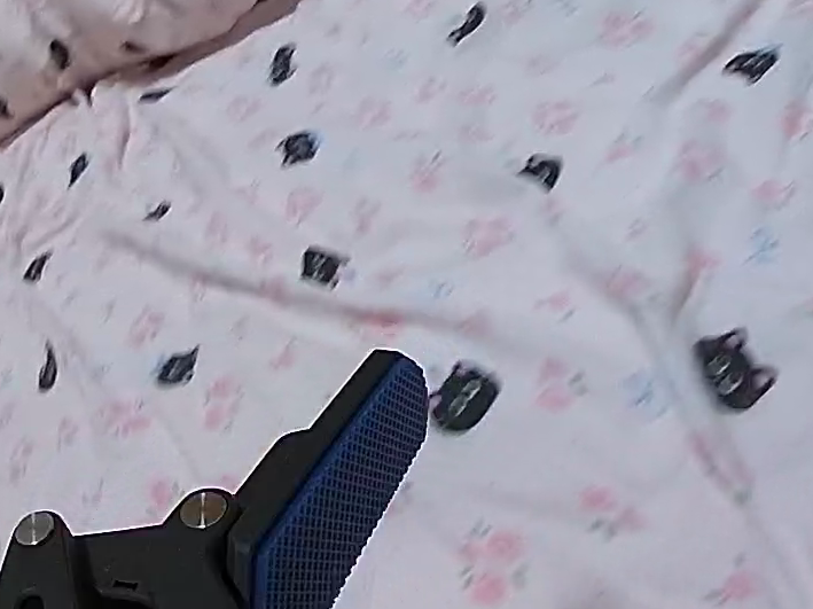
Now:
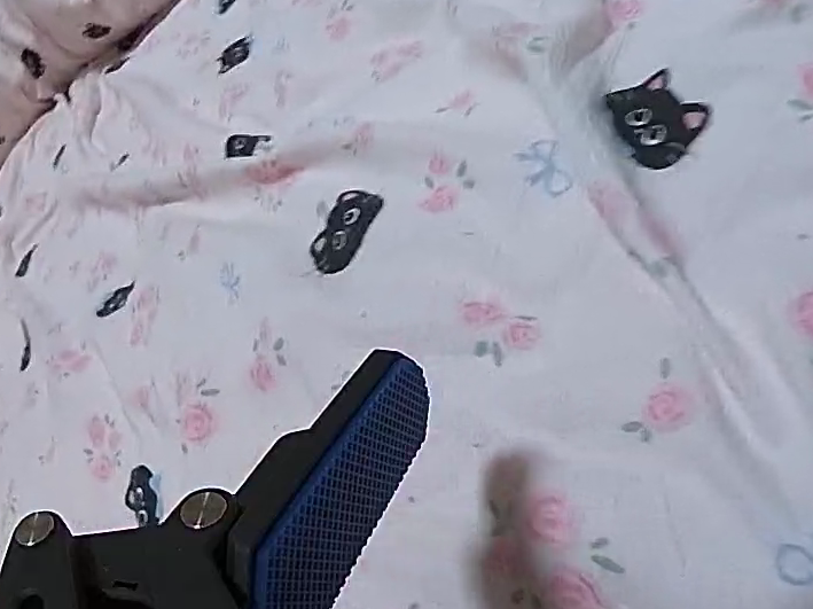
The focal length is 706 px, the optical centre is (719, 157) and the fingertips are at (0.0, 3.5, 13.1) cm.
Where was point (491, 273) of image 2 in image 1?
[603, 469]
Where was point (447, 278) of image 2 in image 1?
[566, 464]
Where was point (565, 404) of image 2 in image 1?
[667, 575]
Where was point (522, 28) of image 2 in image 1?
[609, 246]
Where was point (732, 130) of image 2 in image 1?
[792, 392]
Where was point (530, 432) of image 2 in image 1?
[638, 589]
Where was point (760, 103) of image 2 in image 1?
out of view
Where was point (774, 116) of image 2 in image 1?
out of view
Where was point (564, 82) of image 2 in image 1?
[657, 321]
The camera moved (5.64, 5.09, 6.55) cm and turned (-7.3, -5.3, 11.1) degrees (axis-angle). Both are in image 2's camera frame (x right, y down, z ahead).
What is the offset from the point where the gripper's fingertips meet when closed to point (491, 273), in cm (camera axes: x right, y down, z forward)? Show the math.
Same point in image 1: (603, 469)
Lens distortion: large, but it has little effect on this depth
With the camera's turn undone = (603, 469) rotated by (7.3, 5.3, -11.1) degrees = (723, 375)
Parallax in x = 723 - 491 = 232 px
Pixels from centre = 723 - 719 = 4 px
Depth = (focal length * move right - pixels from centre * move ahead) / parallax = (706 * 5.64 - 4 * 6.55) / 232 = (3981.84 - 26.2) / 232 = 3955.64 / 232 = 17.1 cm
Right of the camera ~ -5.7 cm
Down from the camera ~ 2.9 cm
Offset = (right, down, depth) - fingertips = (-5.7, 2.9, 17.1) - (0.0, 3.5, 13.1) = (-5.7, -0.6, 4.0) cm
Would the fingertips close on that exact spot? no
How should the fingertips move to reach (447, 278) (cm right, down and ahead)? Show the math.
Same point in image 1: (566, 464)
Lens distortion: large, but it has little effect on this depth
With the camera's turn undone = (566, 464) rotated by (7.3, 5.3, -11.1) degrees = (688, 376)
Parallax in x = 688 - 447 = 241 px
Pixels from centre = 688 - 719 = -31 px
Depth = (focal length * move right - pixels from centre * move ahead) / parallax = (706 * 5.64 - (-31) * 6.55) / 241 = (3981.84 - (-203.05)) / 241 = 4184.89 / 241 = 17.4 cm
Right of the camera ~ -7.1 cm
Down from the camera ~ 3.2 cm
Offset = (right, down, depth) - fingertips = (-7.1, 3.2, 17.4) - (0.0, 3.5, 13.1) = (-7.1, -0.3, 4.3) cm
Would the fingertips close on that exact spot? no
